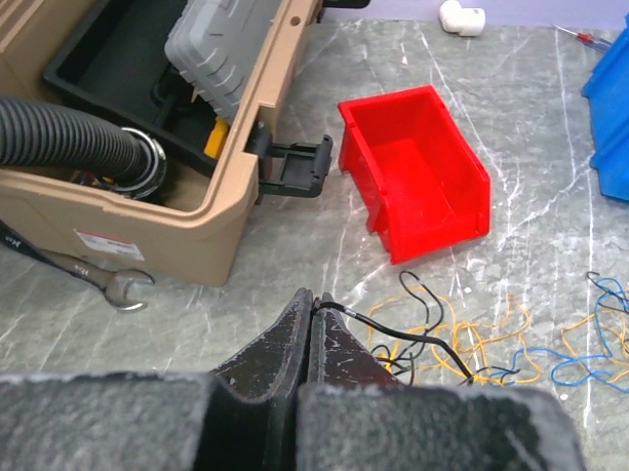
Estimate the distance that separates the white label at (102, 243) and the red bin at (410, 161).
roughly 36.1cm
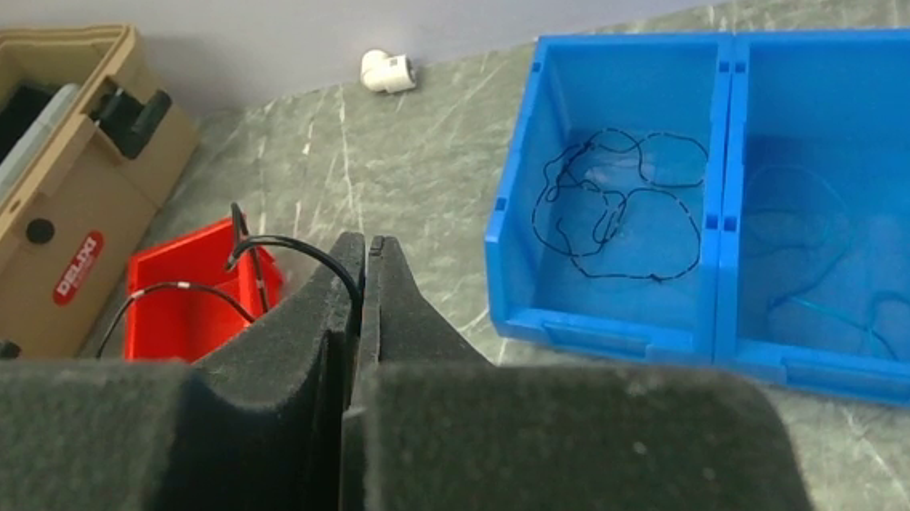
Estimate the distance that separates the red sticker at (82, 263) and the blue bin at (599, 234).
roughly 48.8cm
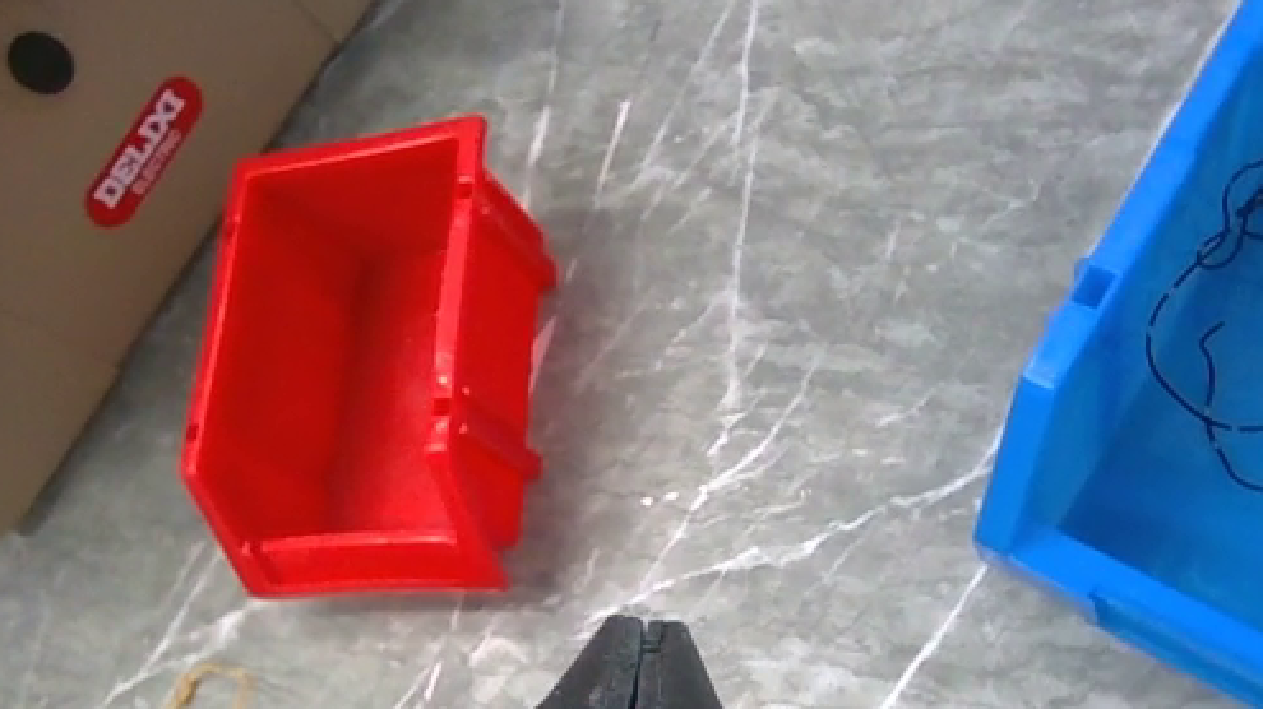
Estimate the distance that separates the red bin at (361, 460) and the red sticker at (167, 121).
roughly 18.2cm
